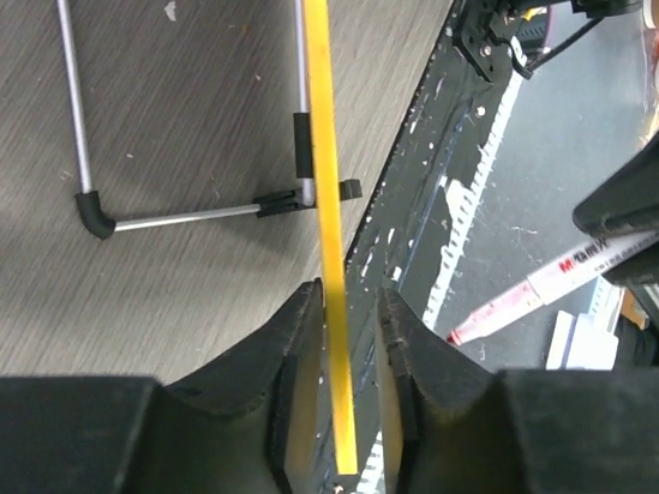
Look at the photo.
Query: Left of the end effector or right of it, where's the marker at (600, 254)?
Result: right
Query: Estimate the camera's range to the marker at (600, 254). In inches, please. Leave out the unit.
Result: 5.7
